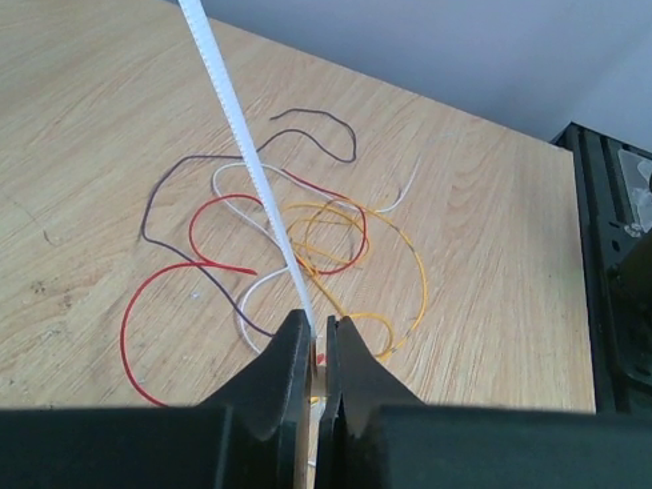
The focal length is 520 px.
The spot at (16,73) appears at a camera distance of 46.5 cm.
Looking through the camera, the spot at (174,203) is about 39.0 cm away.
The spot at (70,485) sits 3.1 cm from the camera.
The range from the camera to the spot at (636,63) is 61.2 cm.
In this photo, of the spot at (91,79) and the spot at (80,139), the one closer to the camera is the spot at (80,139).
The vector from the spot at (91,79) to the spot at (174,203) has a length of 18.9 cm.
From the viewpoint of this photo, the spot at (612,252) is 46.4 cm away.
